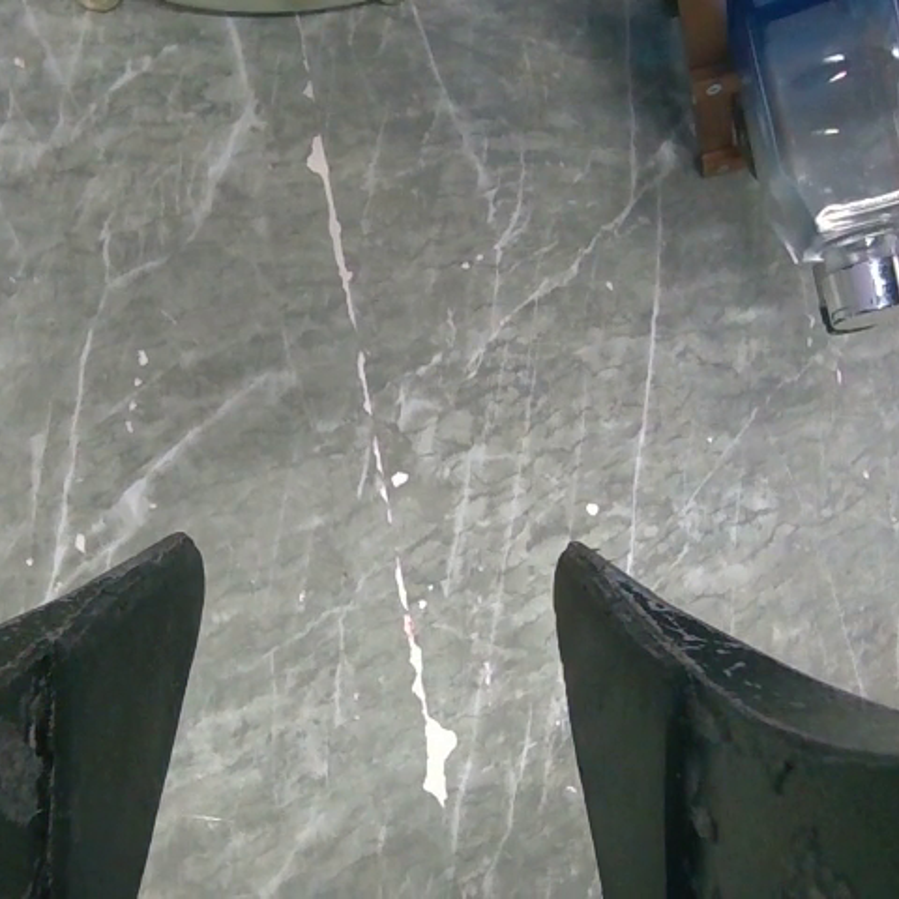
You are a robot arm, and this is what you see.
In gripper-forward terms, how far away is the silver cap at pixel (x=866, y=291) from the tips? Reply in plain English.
18.0 cm.
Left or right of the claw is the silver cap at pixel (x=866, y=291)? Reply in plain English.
Right!
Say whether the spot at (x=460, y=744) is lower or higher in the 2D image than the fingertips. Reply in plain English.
In the 2D image, the spot at (x=460, y=744) appears lower than the fingertips.
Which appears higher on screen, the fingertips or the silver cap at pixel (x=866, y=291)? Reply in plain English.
In the photo, the silver cap at pixel (x=866, y=291) appears higher than the fingertips.
